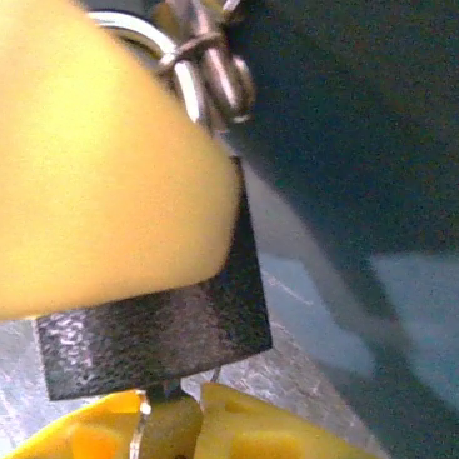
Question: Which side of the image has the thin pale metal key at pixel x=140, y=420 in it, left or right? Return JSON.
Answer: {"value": "left"}

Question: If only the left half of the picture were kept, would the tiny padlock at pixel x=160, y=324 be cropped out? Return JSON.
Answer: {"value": "no"}

